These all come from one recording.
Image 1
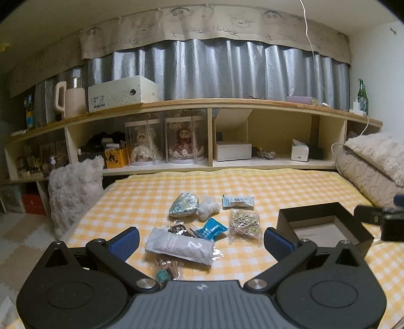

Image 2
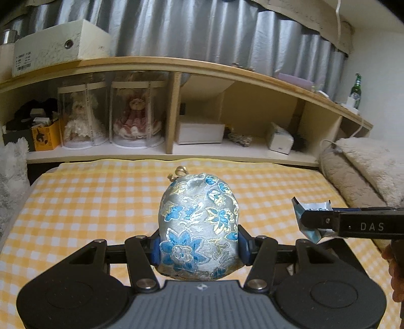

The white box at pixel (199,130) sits 634 mm from the camera.
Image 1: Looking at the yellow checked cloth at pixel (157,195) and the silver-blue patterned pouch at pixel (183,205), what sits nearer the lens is the silver-blue patterned pouch.
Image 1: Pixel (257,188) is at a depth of 658 mm.
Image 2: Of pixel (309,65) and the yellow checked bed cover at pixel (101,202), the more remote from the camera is pixel (309,65).
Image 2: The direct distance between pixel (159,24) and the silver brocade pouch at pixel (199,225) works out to 808 mm.
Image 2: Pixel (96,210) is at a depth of 363 mm.
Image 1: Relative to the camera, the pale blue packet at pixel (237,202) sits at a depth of 550 mm.
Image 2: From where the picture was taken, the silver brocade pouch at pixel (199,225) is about 118 mm away.
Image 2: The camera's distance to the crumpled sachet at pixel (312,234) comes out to 156 mm.
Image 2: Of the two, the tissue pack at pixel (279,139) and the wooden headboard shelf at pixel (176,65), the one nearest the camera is the wooden headboard shelf.
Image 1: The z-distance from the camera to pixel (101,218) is 473 mm.
